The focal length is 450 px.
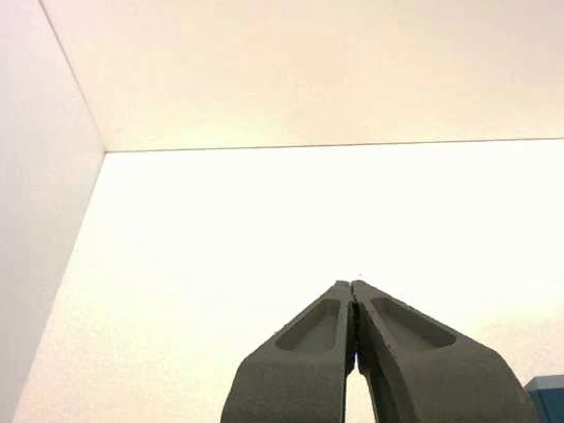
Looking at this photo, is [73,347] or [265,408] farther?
[73,347]

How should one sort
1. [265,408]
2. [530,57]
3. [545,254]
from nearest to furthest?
[265,408]
[545,254]
[530,57]

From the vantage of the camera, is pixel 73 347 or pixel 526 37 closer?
pixel 73 347

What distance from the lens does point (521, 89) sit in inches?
18.95

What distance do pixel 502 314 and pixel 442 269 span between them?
65 mm

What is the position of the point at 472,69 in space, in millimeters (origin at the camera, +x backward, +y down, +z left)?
(-470, -152, -204)

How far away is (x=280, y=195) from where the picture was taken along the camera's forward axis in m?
0.490

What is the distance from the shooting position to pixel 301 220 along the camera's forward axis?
1.526 feet

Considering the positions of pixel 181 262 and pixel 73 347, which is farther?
pixel 181 262

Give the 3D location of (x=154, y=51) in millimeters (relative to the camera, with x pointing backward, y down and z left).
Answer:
(-478, -164, 130)

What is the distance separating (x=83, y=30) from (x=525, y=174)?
48.7 centimetres

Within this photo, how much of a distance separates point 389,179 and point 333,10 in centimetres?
18.1

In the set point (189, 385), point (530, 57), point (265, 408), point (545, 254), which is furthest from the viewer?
point (530, 57)

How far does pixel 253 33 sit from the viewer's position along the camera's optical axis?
1.506 ft

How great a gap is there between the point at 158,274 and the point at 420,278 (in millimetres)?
246

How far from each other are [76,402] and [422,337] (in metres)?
0.352

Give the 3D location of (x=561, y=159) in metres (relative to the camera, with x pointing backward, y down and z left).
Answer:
(-0.492, -0.060, -0.320)

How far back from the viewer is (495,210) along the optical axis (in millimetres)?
452

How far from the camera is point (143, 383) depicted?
36.8 centimetres

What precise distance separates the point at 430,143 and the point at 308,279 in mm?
234

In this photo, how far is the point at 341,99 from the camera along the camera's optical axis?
504 mm

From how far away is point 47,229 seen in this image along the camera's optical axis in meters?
0.436

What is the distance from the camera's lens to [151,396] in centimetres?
36.1
